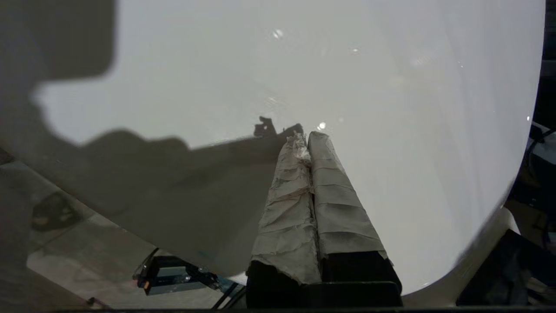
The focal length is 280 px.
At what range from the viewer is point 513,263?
25.9 centimetres

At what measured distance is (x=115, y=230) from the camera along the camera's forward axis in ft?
2.231
